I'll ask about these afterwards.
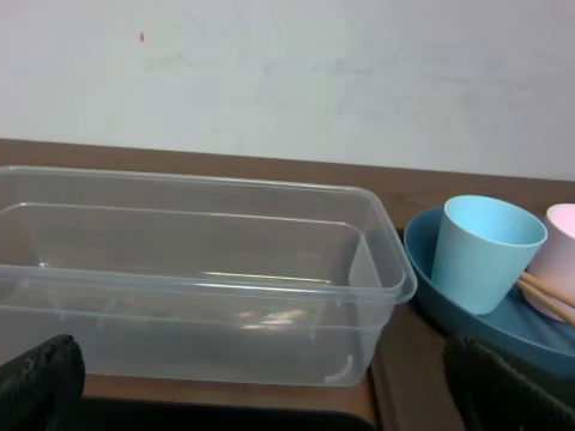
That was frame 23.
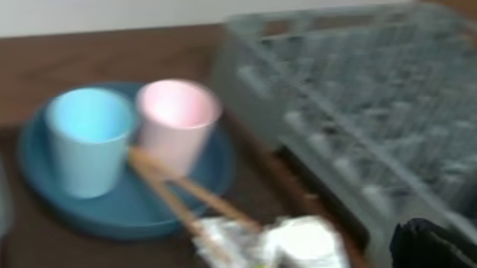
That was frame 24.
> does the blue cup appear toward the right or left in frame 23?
right
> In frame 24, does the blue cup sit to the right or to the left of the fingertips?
left
